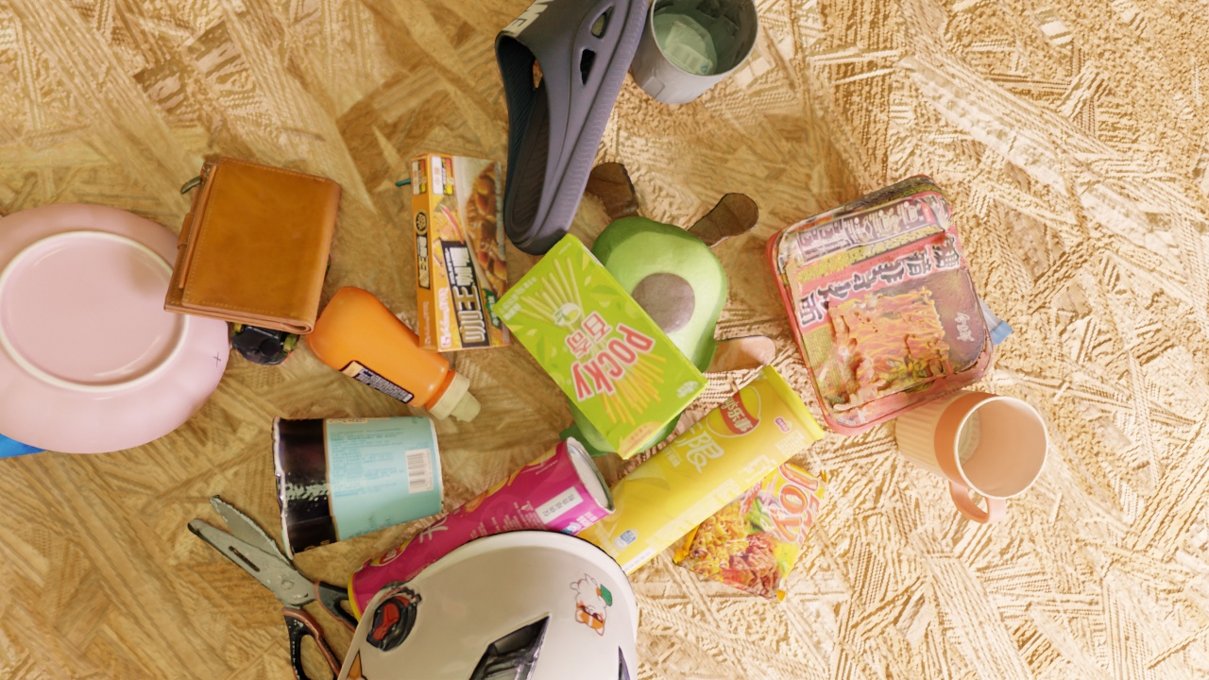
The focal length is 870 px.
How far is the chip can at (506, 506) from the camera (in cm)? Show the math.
Edges: (354, 617), (597, 471)
Actual size across the line of sight ~ 22.5 cm
Size in pixels = sqrt((597 - 354)**2 + (617 - 471)**2) = 283 px
Distance from the camera = focal length * actual size / size in pixels = 870 * 22.5 / 283 = 69.2 cm
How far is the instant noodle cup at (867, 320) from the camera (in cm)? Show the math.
Edges: (842, 204), (920, 406)
Actual size across the line of sight ~ 18.5 cm
Size in pixels = sqrt((920 - 842)**2 + (406 - 204)**2) = 217 px
Distance from the camera = focal length * actual size / size in pixels = 870 * 18.5 / 217 = 74.2 cm
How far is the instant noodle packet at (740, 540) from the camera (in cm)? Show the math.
Edges: (787, 463), (736, 589)
Actual size across the line of sight ~ 11.8 cm
Size in pixels = sqrt((787 - 736)**2 + (589 - 463)**2) = 136 px
Distance from the camera = focal length * actual size / size in pixels = 870 * 11.8 / 136 = 75.5 cm
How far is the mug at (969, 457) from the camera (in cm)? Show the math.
Edges: (902, 415), (1004, 516)
Actual size across the line of sight ~ 12.4 cm
Size in pixels = sqrt((1004 - 902)**2 + (516 - 415)**2) = 144 px
Distance from the camera = focal length * actual size / size in pixels = 870 * 12.4 / 144 = 74.9 cm
